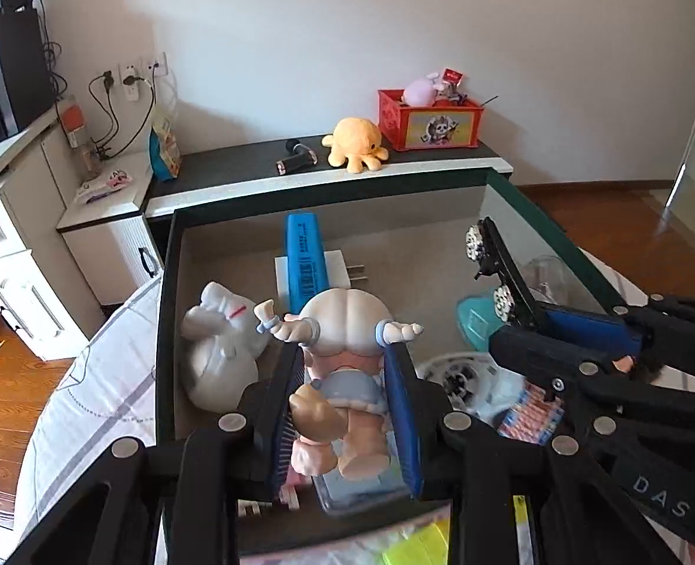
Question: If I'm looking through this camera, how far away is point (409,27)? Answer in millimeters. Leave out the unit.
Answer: 1035

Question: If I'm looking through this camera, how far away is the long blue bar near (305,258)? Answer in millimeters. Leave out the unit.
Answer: 231

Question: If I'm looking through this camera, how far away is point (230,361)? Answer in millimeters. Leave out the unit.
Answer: 177

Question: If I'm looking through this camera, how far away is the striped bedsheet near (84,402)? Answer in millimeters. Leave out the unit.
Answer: 190

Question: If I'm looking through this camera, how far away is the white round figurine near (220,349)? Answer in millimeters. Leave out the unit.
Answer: 177

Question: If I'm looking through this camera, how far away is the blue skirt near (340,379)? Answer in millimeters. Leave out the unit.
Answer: 118

